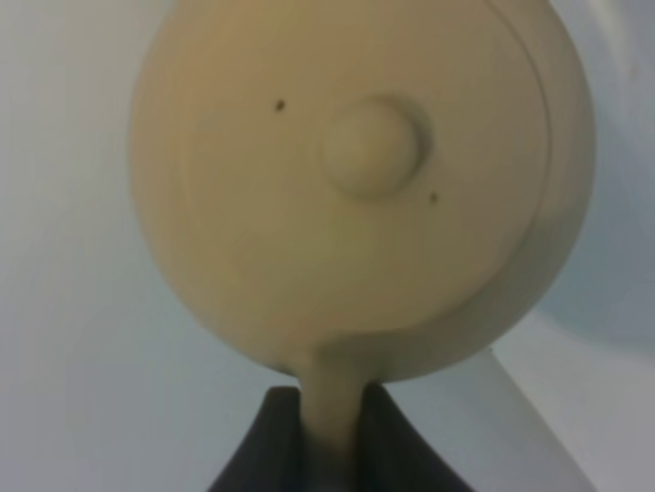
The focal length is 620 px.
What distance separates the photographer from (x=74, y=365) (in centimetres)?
29.6

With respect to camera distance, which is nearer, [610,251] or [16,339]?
[610,251]

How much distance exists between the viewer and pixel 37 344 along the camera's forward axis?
0.972 ft

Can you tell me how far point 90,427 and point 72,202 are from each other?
0.349 feet

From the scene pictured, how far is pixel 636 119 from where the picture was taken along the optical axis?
18.4 cm

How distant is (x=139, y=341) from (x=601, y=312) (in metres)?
0.20

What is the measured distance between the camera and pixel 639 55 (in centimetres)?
17.4

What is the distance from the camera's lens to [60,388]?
0.30 m

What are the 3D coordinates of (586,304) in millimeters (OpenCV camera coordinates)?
(98, 23, 235)

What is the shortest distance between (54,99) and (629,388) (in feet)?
0.88

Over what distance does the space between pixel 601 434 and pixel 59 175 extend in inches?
10.44

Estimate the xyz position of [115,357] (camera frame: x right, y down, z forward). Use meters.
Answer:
(-0.098, 0.053, 0.292)

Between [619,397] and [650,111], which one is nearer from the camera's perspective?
[650,111]

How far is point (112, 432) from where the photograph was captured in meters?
0.29

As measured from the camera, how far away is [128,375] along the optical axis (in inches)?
11.51

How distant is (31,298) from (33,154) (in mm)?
67

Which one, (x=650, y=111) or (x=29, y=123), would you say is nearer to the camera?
(x=650, y=111)

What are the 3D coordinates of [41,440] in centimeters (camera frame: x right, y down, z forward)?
(-13.5, 9.3, 29.9)

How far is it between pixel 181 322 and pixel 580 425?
183 millimetres

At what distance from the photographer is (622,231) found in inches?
8.12

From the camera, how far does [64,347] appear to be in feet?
0.97
